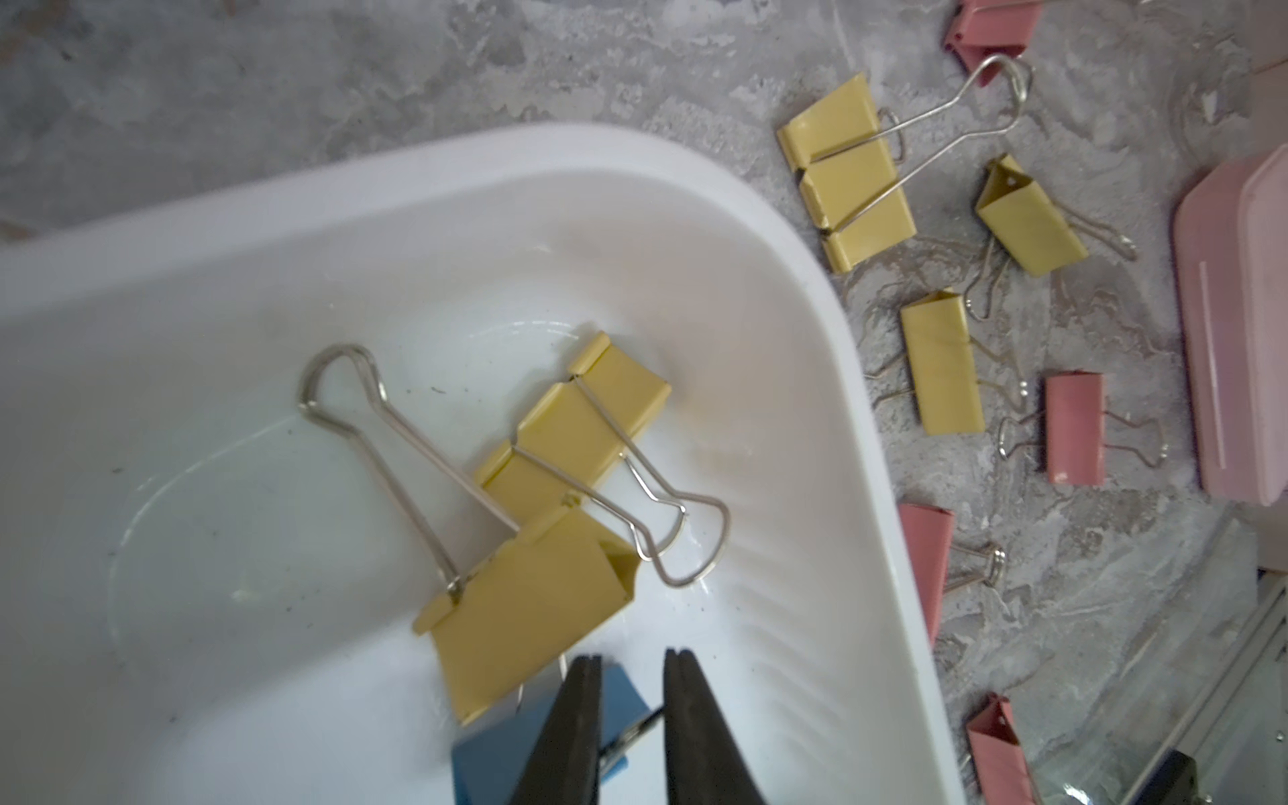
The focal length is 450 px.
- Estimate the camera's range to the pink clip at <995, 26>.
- About 17.0cm
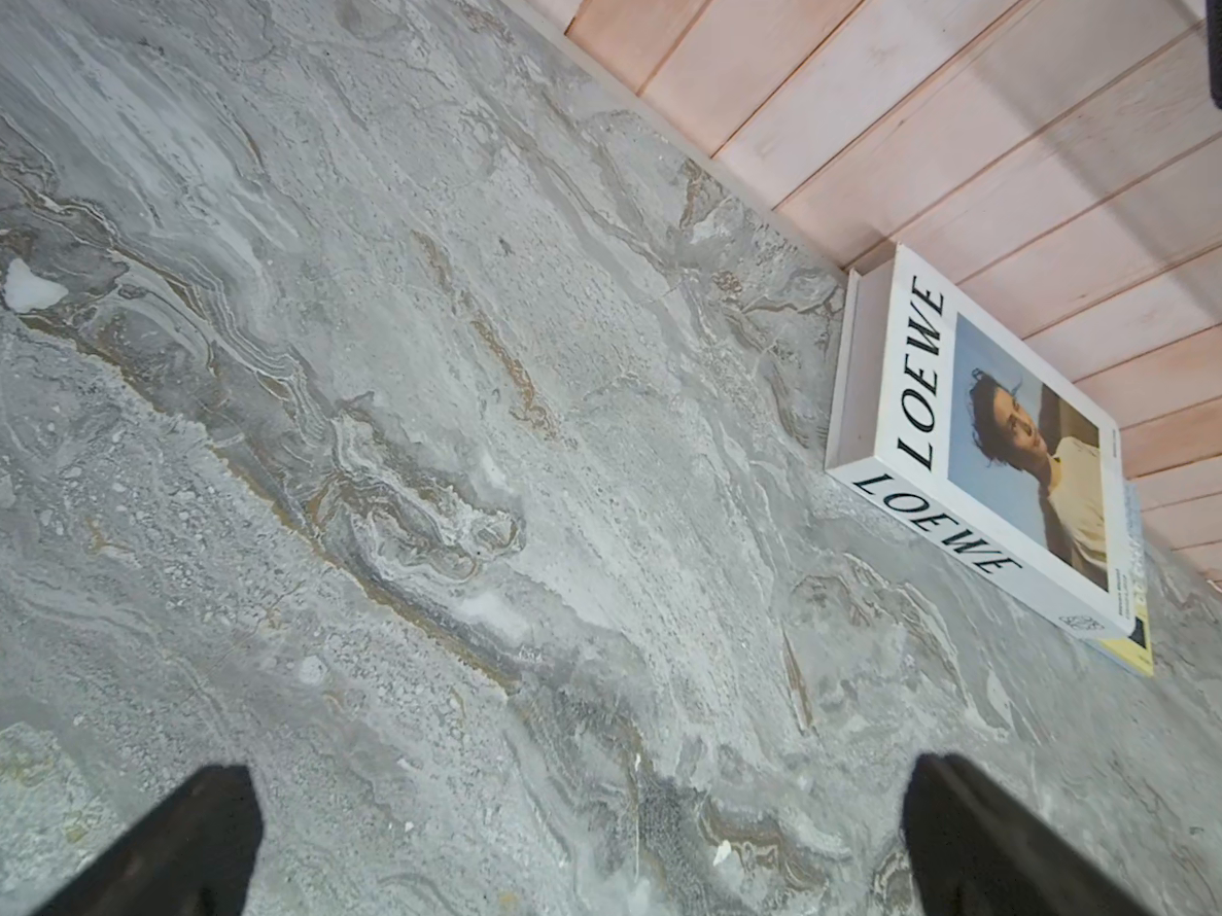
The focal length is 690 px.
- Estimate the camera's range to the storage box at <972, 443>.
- About 46.5cm
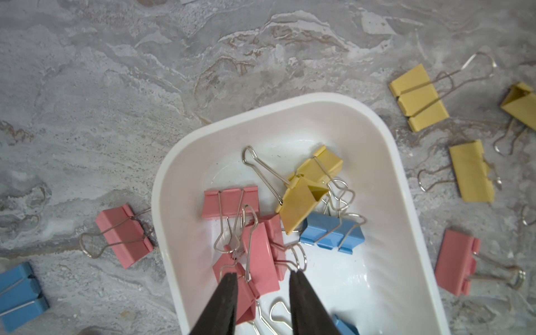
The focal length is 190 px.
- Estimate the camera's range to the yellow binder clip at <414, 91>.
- About 16.7cm
